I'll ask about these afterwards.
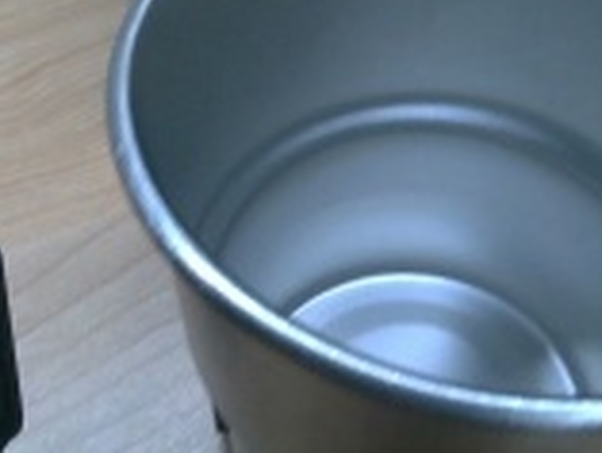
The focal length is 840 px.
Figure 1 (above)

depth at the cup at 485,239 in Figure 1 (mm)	144
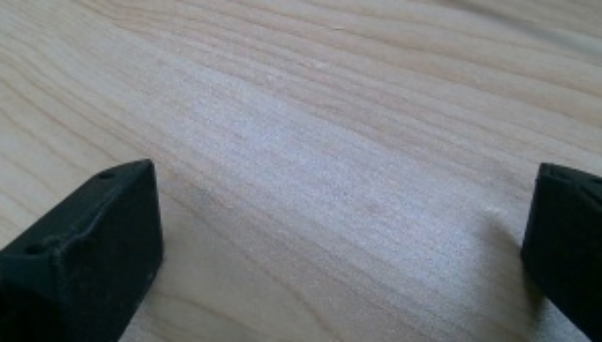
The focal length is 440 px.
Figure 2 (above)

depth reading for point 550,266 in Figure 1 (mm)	140
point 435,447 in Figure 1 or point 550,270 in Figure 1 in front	point 435,447 in Figure 1
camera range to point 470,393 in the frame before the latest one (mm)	60
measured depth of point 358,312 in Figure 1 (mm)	151
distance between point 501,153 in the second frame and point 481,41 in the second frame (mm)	37
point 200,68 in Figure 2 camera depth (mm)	125
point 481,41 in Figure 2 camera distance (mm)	128
